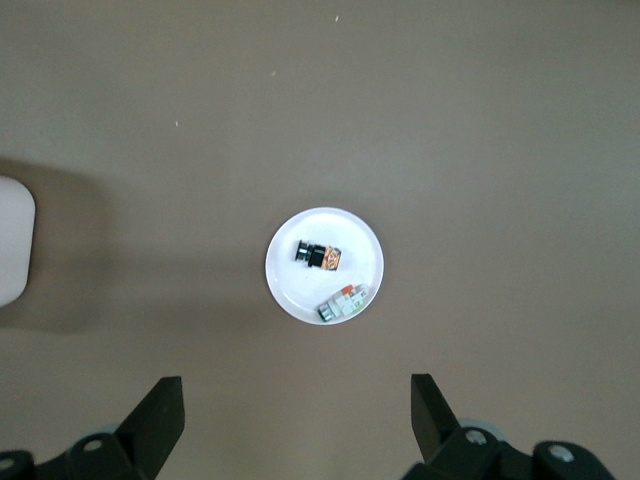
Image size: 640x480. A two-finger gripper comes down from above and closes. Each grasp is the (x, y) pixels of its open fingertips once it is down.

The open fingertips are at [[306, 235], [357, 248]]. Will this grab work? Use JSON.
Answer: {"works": false, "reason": "slips"}

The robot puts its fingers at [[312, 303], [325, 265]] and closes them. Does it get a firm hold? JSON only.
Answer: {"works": false, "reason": "finger_hits_object"}

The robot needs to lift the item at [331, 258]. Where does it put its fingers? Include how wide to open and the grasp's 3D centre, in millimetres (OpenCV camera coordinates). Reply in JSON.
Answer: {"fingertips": [[313, 272], [322, 237]], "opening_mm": 57, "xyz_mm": [-7, 22, 615]}

